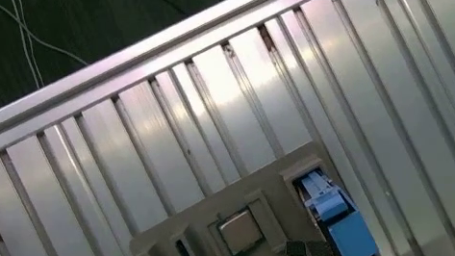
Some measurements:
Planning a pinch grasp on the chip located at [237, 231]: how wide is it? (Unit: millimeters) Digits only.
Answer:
33
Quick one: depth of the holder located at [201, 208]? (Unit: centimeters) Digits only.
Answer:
36.4
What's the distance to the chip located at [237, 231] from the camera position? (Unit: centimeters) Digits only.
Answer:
35.5
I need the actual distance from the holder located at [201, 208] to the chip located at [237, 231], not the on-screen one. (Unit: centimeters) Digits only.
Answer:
4.1
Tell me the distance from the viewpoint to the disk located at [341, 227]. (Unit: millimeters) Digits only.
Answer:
218
